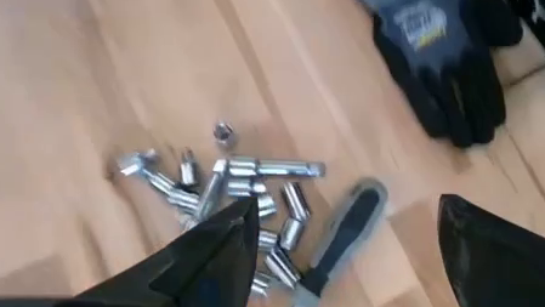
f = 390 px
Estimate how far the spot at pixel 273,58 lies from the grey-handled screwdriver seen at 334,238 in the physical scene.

0.155 m.

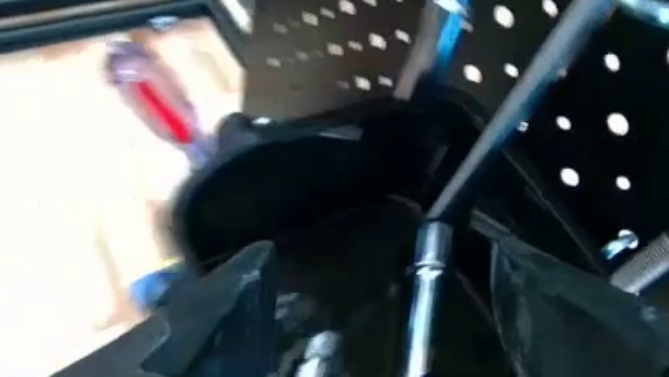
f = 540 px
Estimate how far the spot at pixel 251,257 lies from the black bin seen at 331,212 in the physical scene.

0.090 m.

